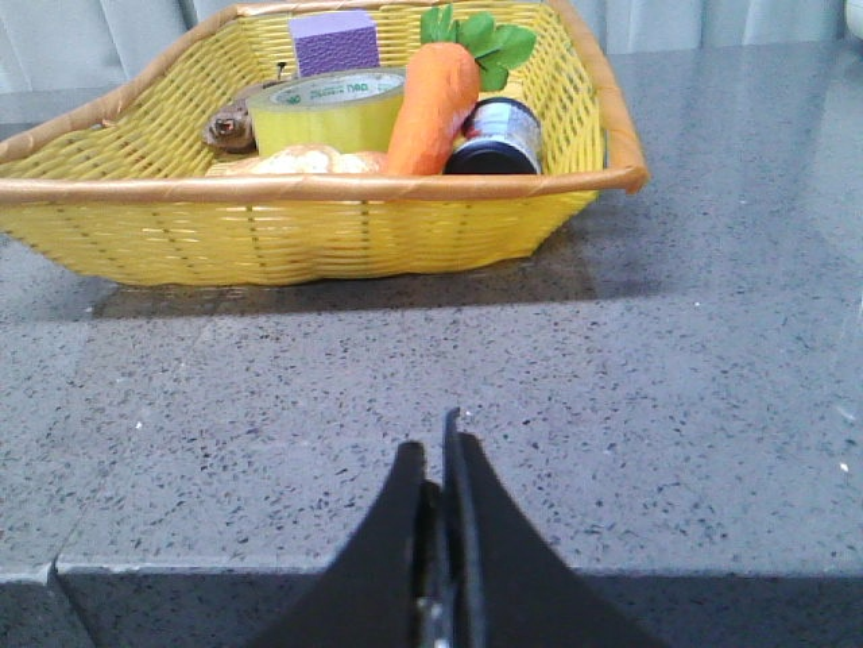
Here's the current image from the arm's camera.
Relative to the jaws and in their own frame, the orange toy carrot at (432,101) is 0.002m left, 0.052m up and 0.229m forward.
With respect to the fingers, the dark can at (495,139) is located on the right.
The distance from the camera to the dark can at (495,139) comes out to 0.309m.
The gripper's vertical error to the dark can at (495,139), expressed in its own frame, is 0.036m up.
